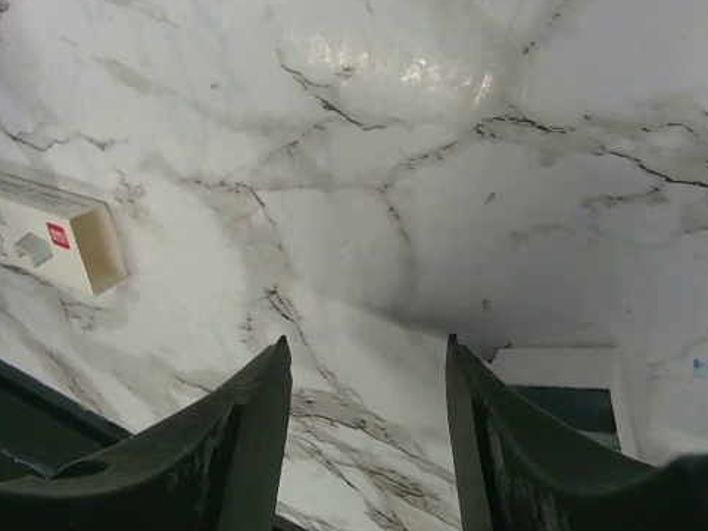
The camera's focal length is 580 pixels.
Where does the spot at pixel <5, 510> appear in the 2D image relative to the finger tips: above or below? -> below
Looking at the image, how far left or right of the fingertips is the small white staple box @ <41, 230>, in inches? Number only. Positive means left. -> 4
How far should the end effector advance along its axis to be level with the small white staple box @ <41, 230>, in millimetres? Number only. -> 55
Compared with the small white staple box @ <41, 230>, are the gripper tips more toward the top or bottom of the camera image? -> bottom
